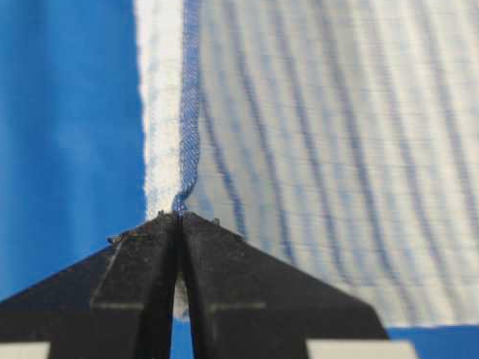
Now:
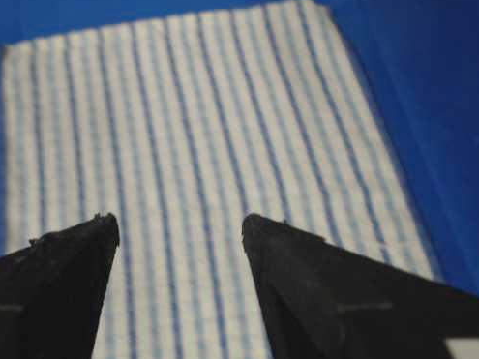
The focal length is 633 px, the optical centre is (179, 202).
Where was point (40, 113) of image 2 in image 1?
out of view
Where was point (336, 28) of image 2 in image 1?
out of view
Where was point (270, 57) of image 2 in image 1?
out of view
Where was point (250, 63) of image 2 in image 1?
out of view
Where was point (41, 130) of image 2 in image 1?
out of view
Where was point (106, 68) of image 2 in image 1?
out of view
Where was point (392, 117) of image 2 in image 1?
out of view
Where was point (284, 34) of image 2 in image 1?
out of view
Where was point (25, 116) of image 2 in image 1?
out of view
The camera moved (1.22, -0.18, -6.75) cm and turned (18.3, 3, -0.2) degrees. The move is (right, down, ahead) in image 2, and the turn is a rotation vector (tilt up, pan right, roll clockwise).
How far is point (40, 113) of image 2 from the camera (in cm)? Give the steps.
Match in image 1: out of view, so can't triangulate
Depth by eye ≈ 44.1 cm
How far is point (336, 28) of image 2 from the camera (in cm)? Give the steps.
Match in image 1: out of view, so can't triangulate
Depth by eye ≈ 47.4 cm
